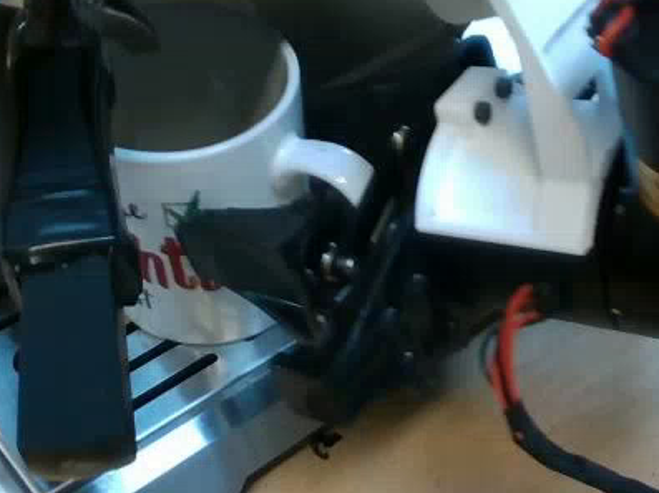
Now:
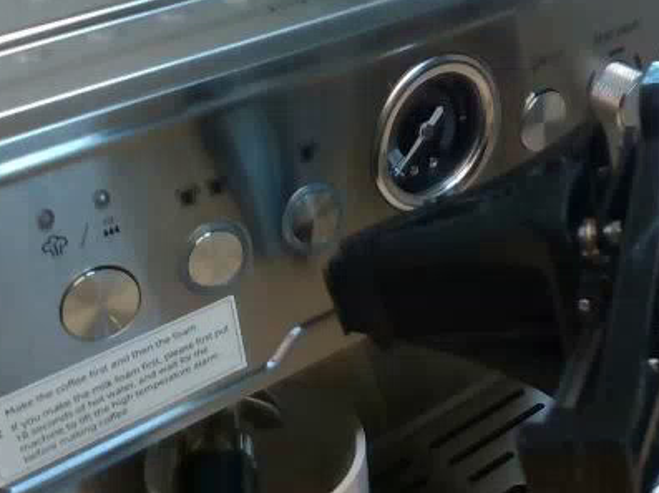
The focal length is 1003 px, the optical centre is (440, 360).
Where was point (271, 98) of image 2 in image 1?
out of view
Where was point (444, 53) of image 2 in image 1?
out of view
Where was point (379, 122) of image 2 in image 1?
out of view
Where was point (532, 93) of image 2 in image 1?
out of view
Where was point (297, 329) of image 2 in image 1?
out of view
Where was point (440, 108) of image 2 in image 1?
out of view
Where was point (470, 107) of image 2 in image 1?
out of view
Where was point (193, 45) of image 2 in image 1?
out of view
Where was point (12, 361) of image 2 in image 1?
out of view
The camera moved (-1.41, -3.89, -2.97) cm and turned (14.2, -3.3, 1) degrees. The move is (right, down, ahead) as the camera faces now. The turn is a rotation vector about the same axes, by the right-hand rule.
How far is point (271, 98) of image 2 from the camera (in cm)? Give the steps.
In image 1: out of view, so can't triangulate
Depth by eye ≈ 23.8 cm
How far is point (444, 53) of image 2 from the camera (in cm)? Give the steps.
In image 1: out of view, so can't triangulate
Depth by eye ≈ 26.9 cm
